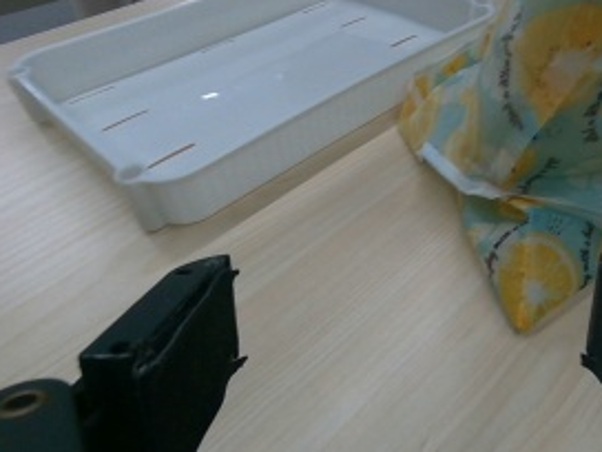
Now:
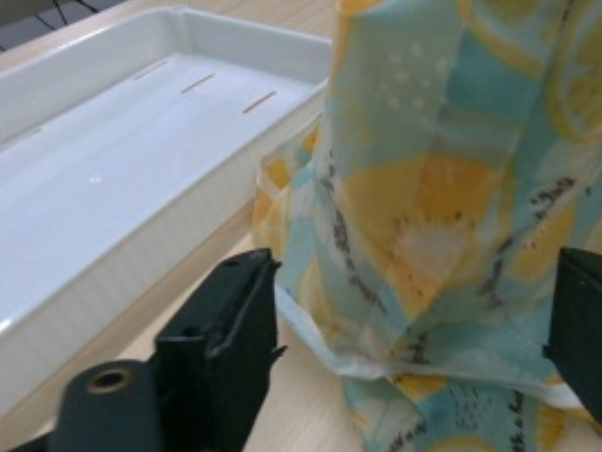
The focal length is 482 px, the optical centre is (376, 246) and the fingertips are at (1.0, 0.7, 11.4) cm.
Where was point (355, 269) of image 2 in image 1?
[509, 97]
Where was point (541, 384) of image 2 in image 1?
out of view
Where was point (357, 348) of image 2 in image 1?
[486, 176]
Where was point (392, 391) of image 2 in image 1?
[503, 212]
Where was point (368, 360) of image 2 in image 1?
[492, 185]
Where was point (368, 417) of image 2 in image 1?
[482, 230]
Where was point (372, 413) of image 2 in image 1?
[485, 229]
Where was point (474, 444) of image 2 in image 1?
[557, 243]
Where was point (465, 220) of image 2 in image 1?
[592, 46]
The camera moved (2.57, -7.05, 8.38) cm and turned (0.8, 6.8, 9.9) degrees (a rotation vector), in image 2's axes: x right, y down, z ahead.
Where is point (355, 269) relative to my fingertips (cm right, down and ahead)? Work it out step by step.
Same point in image 1: (509, 97)
Lens distortion: small
Without the rotation = (509, 97) rotated by (-0.8, -6.8, -9.9) degrees = (423, 92)
Shift in y = 92 - 269 = -177 px
Pixels from centre = 92 - 246 = -154 px
Depth = (focal length · move down - pixels from centre · move ahead) / shift = (482 · (-7.05) - (-154) · 8.38) / (-177) = (-3398.1 - (-1290.52)) / (-177) = -2107.58 / (-177) = 11.9 cm
Right of the camera = (x - centre x) · depth / focal length = (355 - 376) · 11.9 / 482 = -0.5 cm
Down from the camera = (y - centre y) · depth / focal length = (269 - 246) · 11.9 / 482 = 0.6 cm
From the fingertips = (right, down, depth) - fingertips = (-0.5, 0.6, 11.9) - (1.0, 0.7, 11.4) = (-1.5, -0.1, 0.5) cm
If I closed now, would that point be between the fingertips? maybe
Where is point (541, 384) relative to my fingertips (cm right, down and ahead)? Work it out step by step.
Same point in image 1: out of view, so can't triangulate
Estimated depth ≈ 15.1 cm
Right of the camera = (x - centre x) · depth / focal length = (541 - 376) · 15.1 / 482 = 5.2 cm
Down from the camera = (y - centre y) · depth / focal length = (384 - 246) · 15.1 / 482 = 4.3 cm
From the fingertips = (right, down, depth) - fingertips = (5.2, 4.3, 15.1) - (1.0, 0.7, 11.4) = (4.2, 3.6, 3.7) cm
If I closed now, would that point be between the fingertips? no
